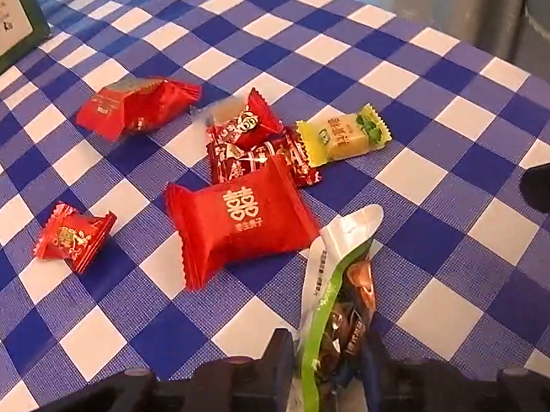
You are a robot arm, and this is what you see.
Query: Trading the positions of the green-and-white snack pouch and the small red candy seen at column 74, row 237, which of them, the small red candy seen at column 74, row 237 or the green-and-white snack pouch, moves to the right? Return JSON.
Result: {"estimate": "the small red candy"}
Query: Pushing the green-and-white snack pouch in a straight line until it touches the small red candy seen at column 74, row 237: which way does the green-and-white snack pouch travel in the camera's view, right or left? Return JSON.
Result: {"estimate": "left"}
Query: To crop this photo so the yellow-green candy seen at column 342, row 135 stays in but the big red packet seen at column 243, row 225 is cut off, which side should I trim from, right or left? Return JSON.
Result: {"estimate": "left"}
